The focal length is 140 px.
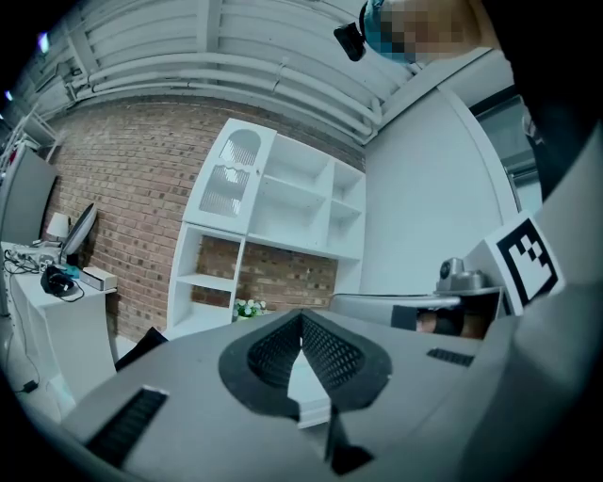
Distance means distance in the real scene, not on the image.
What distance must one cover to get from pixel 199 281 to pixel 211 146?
0.999 m

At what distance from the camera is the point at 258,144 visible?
2.275 ft

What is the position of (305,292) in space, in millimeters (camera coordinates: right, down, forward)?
(37, 398, 1022)

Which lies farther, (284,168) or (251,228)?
(284,168)

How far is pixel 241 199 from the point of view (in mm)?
626

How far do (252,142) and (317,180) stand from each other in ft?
1.751

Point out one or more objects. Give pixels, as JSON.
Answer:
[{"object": "bag", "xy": [141, 346]}]

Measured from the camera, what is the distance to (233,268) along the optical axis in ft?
2.819

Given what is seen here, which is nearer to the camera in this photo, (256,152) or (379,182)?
(256,152)

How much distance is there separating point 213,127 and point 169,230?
898 mm

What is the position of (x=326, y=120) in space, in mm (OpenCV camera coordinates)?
(250, -1149, 1136)

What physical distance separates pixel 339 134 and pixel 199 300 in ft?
6.546

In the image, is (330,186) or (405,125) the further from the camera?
(405,125)

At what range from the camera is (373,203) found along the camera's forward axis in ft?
4.088

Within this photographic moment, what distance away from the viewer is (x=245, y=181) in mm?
643

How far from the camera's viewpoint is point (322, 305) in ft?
3.470

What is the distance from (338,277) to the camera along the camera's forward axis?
3.398ft

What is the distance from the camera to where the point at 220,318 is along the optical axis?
70.8 cm
